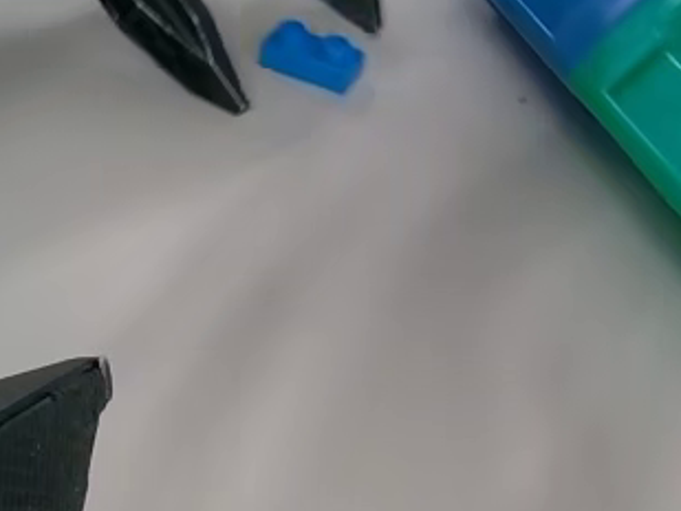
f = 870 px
Q: What's the range from the camera to the surface at (600, 172), in m?
A: 0.264 m.
Q: depth from camera for the surface at (234, 386)
Measure in m.
A: 0.198 m.
Q: Find the depth of the surface at (660, 95). Measure in m.
A: 0.233 m.
Q: Checking: how far is the surface at (331, 115) from my camera right now, in m?
A: 0.275 m.
Q: depth of the surface at (569, 212)
Measure in m.
A: 0.250 m.
Q: From the surface at (234, 386), how far is the surface at (660, 95), in m?
A: 0.135 m.
Q: Work out whether the surface at (214, 320) or the surface at (245, 505) is the more distant one.
A: The surface at (214, 320).
Q: How far does the surface at (331, 115) sit from the surface at (214, 320), in m?
A: 0.090 m.
